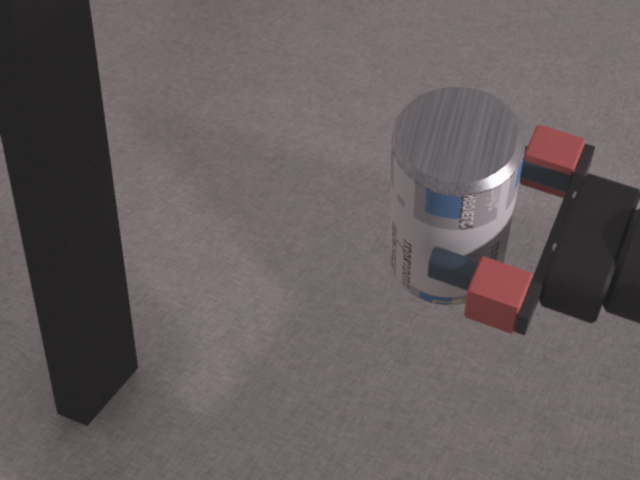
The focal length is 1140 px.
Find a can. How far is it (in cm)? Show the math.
Position in the image: (452, 184)
Edges: (391, 195), (515, 196)
Span in pixels = √((515 - 391)² + (196 - 195)²) = 124 px
Actual span ≈ 6.3 cm
Distance from the camera = focal length · actual span / span in pixels = 1140 · 6.3 / 124 = 57.9 cm
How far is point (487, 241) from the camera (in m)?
0.593
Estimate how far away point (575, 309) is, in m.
0.580
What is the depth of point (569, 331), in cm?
181.2
